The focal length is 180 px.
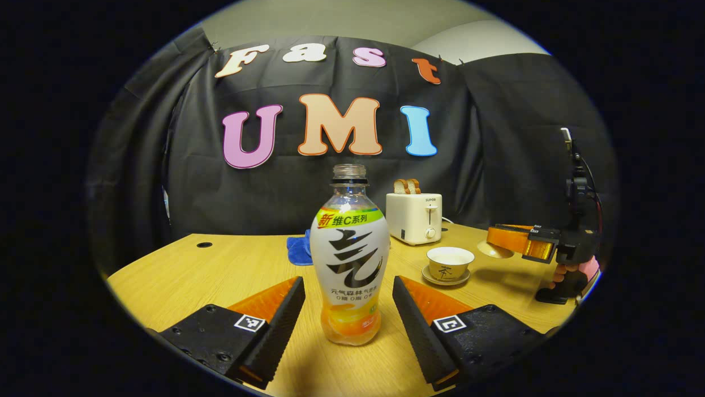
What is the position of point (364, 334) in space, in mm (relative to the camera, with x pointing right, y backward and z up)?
(12, -133, -156)

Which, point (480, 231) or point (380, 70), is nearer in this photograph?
point (480, 231)

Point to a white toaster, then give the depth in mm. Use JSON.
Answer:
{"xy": [413, 218], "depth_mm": 562}

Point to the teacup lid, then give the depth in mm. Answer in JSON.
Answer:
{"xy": [494, 251], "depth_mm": 234}

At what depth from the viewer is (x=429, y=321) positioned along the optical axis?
2.84 inches

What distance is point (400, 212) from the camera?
2.085 feet

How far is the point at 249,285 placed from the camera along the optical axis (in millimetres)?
292

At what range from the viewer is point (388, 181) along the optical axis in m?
0.869

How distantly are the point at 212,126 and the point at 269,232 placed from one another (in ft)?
2.266

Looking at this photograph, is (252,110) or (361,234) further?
(252,110)

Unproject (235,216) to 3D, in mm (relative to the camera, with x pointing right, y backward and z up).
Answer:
(-553, -722, -95)

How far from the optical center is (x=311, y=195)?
2.622ft

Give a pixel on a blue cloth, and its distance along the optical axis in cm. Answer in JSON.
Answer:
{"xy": [299, 250], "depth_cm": 50.0}

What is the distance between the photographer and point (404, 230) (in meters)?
0.604

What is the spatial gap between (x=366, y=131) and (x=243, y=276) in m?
0.828

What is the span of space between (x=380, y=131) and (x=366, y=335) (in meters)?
0.897

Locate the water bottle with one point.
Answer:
(349,259)

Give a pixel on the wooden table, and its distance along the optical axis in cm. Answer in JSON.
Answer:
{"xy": [215, 270], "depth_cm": 32.2}

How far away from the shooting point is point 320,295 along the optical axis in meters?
0.277

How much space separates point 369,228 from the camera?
4.75 inches

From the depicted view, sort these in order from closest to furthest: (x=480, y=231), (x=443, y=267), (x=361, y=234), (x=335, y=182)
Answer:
(x=361, y=234)
(x=335, y=182)
(x=443, y=267)
(x=480, y=231)

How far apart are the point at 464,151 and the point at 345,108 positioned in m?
0.742
